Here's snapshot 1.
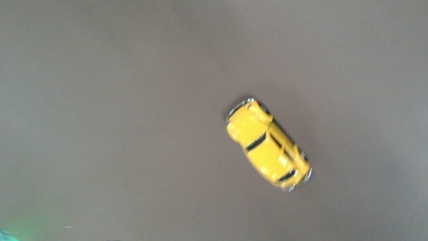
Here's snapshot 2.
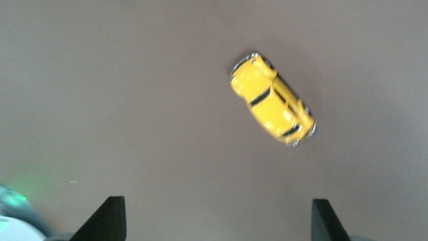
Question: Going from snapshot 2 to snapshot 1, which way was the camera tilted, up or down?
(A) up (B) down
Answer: A

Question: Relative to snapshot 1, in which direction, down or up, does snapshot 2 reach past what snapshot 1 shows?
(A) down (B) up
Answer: A

